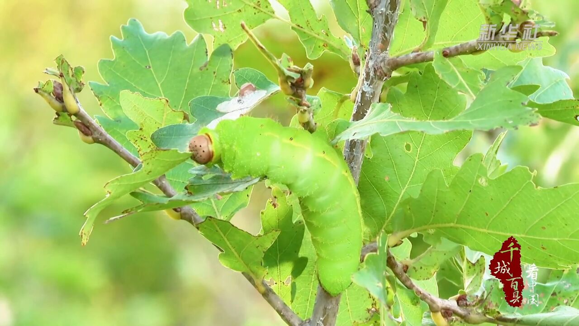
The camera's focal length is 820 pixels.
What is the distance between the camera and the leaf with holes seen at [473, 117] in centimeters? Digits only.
21.3
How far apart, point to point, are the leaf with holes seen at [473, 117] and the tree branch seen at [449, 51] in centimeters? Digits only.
3.1
